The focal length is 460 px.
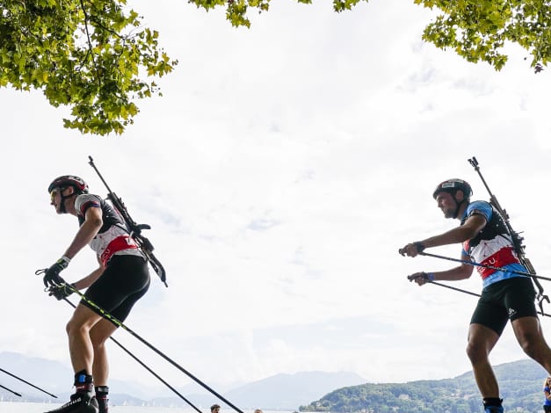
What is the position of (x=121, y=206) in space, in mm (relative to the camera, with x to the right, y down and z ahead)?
(-1947, 33, 5747)

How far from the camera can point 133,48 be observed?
19.1ft

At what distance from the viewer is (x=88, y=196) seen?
4857 mm

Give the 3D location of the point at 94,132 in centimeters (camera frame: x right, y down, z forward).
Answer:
(-231, -91, 587)

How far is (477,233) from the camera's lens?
509 cm

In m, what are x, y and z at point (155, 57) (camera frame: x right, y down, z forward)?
(-1.51, -1.83, 5.92)

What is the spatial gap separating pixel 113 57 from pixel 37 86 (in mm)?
961

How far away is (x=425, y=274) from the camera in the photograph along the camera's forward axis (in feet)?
19.6

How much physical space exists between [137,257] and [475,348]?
153 inches

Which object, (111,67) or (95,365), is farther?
(111,67)

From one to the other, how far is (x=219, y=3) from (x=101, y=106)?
1900 millimetres

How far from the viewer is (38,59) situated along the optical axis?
17.6 ft

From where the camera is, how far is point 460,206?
5.78 metres

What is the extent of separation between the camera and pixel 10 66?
5212 millimetres

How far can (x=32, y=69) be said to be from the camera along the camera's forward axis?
5340 mm

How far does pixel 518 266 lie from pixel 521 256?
32 cm

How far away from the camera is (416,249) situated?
496 cm

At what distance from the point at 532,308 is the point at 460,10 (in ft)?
12.3

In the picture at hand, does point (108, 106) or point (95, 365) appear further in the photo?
point (108, 106)

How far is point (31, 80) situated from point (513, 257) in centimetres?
582
